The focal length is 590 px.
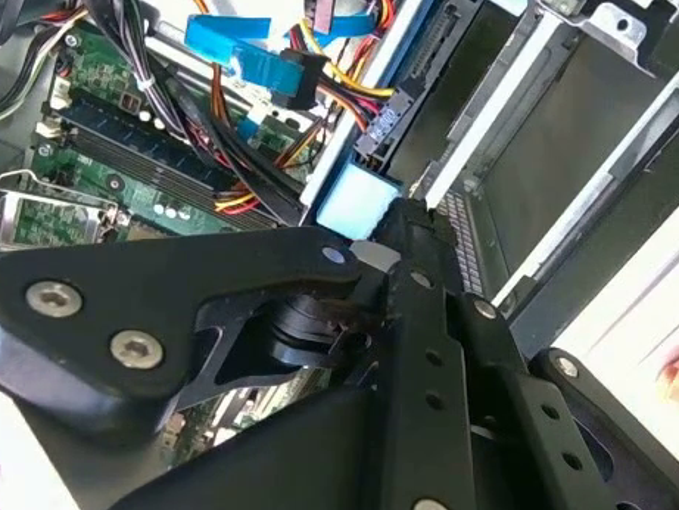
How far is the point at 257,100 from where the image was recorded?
0.294 meters

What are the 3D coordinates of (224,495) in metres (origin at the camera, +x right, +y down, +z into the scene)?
(-0.012, 0.026, 0.063)

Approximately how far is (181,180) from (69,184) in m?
0.080

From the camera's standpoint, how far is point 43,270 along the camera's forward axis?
7.6 cm

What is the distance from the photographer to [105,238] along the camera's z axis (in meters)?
0.390

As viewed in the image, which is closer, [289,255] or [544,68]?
[289,255]

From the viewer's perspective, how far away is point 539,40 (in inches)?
6.94

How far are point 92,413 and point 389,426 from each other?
0.035 meters

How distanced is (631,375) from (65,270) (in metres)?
0.453

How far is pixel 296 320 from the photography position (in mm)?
109

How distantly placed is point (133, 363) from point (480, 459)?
5.1 cm

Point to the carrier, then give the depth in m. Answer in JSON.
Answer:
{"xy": [357, 195], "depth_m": 0.206}

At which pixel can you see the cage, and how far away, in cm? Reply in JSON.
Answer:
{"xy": [600, 81], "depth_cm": 25.2}

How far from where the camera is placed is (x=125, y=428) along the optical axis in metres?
0.068

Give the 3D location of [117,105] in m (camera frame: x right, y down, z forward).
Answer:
(-0.127, -0.086, 0.345)

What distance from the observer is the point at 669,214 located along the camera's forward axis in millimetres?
181

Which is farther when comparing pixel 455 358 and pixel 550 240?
pixel 550 240

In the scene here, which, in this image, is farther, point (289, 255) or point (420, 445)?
point (289, 255)

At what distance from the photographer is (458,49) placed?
182 millimetres
